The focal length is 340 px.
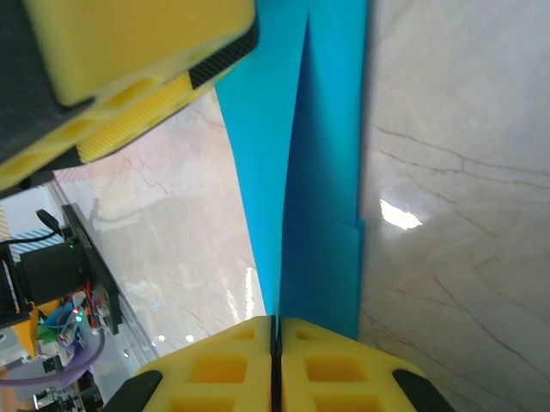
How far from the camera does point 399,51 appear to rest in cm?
6.2

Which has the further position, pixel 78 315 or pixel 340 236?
pixel 78 315

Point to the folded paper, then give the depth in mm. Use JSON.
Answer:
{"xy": [292, 172], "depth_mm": 87}

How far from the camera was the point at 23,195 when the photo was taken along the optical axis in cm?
60.7

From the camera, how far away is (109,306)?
1.109ft

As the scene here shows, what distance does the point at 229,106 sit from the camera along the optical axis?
10.3 cm

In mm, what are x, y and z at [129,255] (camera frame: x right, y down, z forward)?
(-109, 37, 259)

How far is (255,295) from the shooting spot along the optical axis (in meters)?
0.124

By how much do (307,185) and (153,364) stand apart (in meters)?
0.052

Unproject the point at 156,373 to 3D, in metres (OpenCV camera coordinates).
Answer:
(-0.021, 0.031, 0.062)

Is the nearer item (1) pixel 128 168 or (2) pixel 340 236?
(2) pixel 340 236

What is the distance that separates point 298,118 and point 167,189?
104 millimetres

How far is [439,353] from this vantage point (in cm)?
7.0

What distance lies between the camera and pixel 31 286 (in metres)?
0.351

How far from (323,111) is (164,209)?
122 mm

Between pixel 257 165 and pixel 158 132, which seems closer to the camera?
pixel 257 165

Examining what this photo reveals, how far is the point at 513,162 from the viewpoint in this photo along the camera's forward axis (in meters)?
0.052

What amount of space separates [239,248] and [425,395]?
8.1cm
